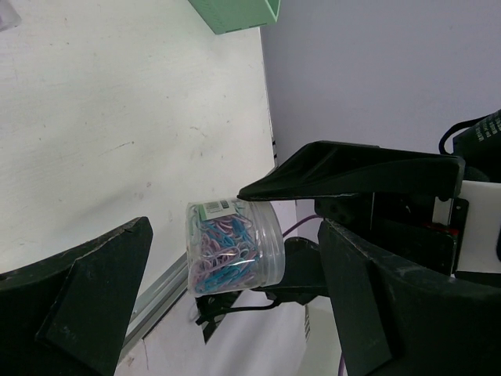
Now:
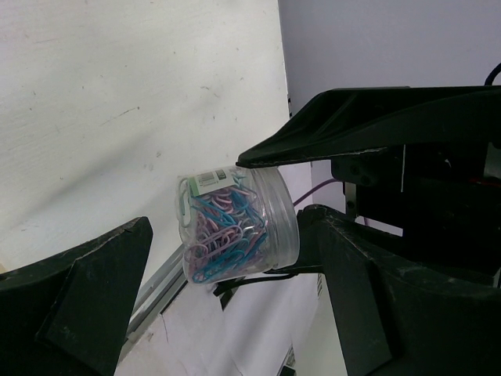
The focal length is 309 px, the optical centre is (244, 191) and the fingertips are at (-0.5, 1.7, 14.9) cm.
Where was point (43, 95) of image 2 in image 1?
[51, 127]
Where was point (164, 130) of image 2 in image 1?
[155, 163]
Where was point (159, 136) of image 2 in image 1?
[150, 169]
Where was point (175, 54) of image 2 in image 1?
[168, 98]
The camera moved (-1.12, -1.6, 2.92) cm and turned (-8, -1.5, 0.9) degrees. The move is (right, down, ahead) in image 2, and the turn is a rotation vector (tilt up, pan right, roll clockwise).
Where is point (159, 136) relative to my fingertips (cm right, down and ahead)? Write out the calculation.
Match in image 1: (150, 169)
Lens distortion: small
Without the rotation = (150, 169) rotated by (8, 1.5, -0.9) degrees = (156, 127)
Disparity in y = 127 - 136 = -9 px, too small to triangulate
Depth by eye ≈ 29.5 cm
Right of the camera = (x - centre x) × depth / focal length = (159 - 244) × 29.5 / 309 = -8.1 cm
Down from the camera = (y - centre y) × depth / focal length = (136 - 191) × 29.5 / 309 = -5.3 cm
Offset = (right, down, depth) - fingertips = (-8.1, -5.3, 29.5) - (-0.5, 1.7, 14.9) = (-7.6, -7.0, 14.6) cm
Would closing now pinch that exact spot? no
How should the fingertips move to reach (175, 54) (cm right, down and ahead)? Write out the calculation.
Match in image 1: (168, 98)
Lens distortion: small
Without the rotation = (168, 98) rotated by (8, 1.5, -0.9) degrees = (171, 51)
Disparity in x = 171 - 175 = -4 px, too small to triangulate
Depth by eye ≈ 30.2 cm
Right of the camera = (x - centre x) × depth / focal length = (175 - 244) × 30.2 / 309 = -6.7 cm
Down from the camera = (y - centre y) × depth / focal length = (54 - 191) × 30.2 / 309 = -13.4 cm
Offset = (right, down, depth) - fingertips = (-6.7, -13.4, 30.2) - (-0.5, 1.7, 14.9) = (-6.2, -15.1, 15.3) cm
Would closing now pinch that exact spot? no
